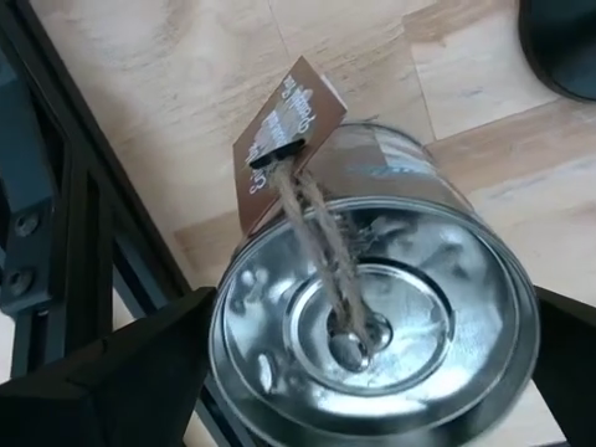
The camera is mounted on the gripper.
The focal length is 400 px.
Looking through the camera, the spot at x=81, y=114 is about 16.4 centimeters away.
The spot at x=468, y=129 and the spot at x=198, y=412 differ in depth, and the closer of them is the spot at x=468, y=129.
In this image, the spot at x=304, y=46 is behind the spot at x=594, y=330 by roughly 7.9 centimeters.
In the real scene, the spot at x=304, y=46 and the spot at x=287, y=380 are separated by 11.8 centimeters, point to point.
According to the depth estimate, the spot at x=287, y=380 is 9.0 centimeters from the camera.
